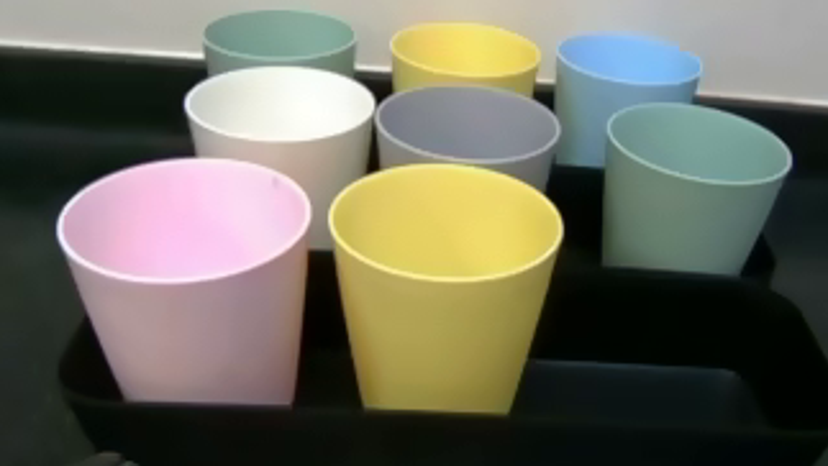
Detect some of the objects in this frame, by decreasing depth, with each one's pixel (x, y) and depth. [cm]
1. blue cup: [598, 75], 44.3 cm
2. green cup: [308, 39], 44.0 cm
3. yellow cup: [424, 55], 41.0 cm
4. black tray: [578, 193], 40.7 cm
5. gray cup: [496, 129], 36.3 cm
6. white cup: [311, 126], 36.0 cm
7. green cup: [688, 188], 31.7 cm
8. yellow cup: [444, 270], 30.7 cm
9. pink cup: [188, 275], 28.4 cm

